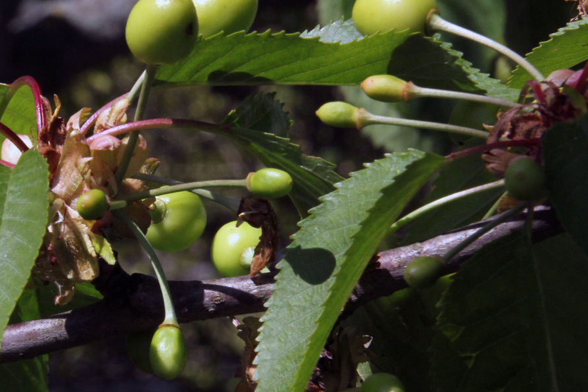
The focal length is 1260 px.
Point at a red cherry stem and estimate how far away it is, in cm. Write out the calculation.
Location: (164, 124)
Opposite edges: (96, 134), (228, 126)
Apparent span = sqrt((228 - 96)^2 + (134 - 126)^2) = 132 px
Real span: about 2.1 cm
Distance from the camera = focal length * real span / apparent span = 1260 * 2.1 / 132 = 20.0 cm
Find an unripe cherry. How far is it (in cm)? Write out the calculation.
Location: (393, 6)
Opposite edges: (354, 13), (434, 1)
Apparent span = sqrt((434 - 354)^2 + (13 - 1)^2) = 81 px
Real span: about 1.3 cm
Distance from the camera = focal length * real span / apparent span = 1260 * 1.3 / 81 = 20.2 cm
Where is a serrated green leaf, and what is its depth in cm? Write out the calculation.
Location: (317, 60)
Opposite edges: (163, 67), (465, 67)
Apparent span = 465 - 163 = 302 px
Real span: about 4.7 cm
Distance from the camera = focal length * real span / apparent span = 1260 * 4.7 / 302 = 19.6 cm
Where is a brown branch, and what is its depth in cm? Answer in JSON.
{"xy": [192, 302], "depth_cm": 19.9}
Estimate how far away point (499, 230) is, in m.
0.195
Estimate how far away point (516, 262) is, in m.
0.191
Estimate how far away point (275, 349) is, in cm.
17.7
